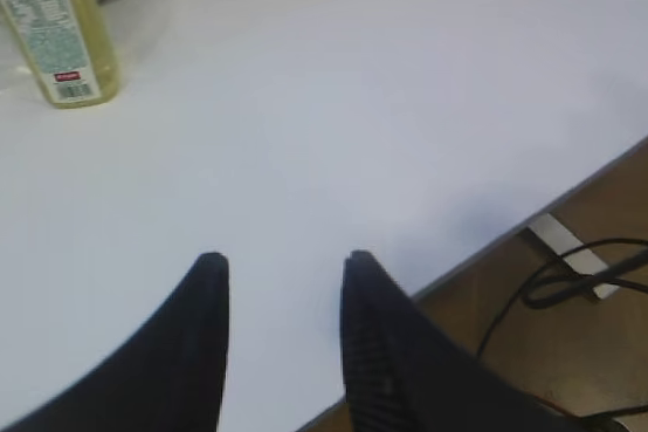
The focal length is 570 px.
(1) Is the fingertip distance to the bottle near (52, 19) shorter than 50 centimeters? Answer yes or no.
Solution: yes
